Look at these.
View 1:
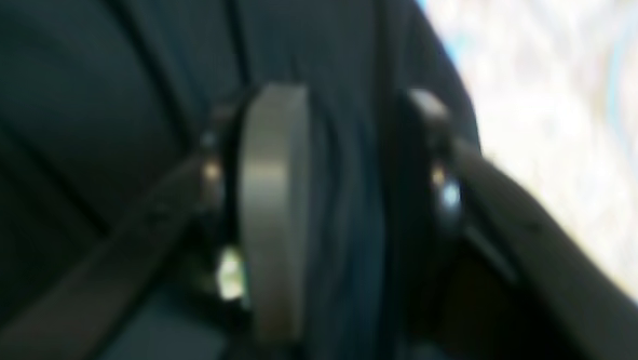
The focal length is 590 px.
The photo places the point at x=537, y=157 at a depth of 9.0 in.
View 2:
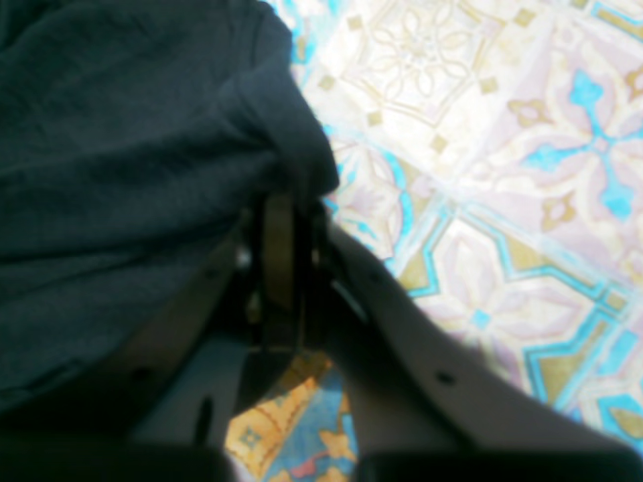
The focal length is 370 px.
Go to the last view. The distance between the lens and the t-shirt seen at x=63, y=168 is 7.3 in.
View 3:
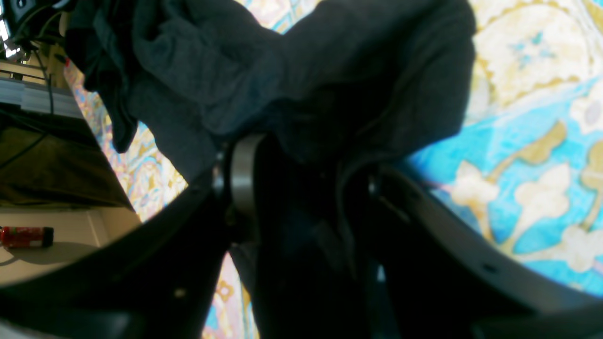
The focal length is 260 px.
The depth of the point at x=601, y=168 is 2.7 in.
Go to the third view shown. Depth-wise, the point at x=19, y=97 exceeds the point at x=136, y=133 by 10.7 in.
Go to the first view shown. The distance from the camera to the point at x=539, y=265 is 2.8 in.
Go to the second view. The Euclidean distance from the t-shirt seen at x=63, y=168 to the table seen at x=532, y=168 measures 9.1 in.
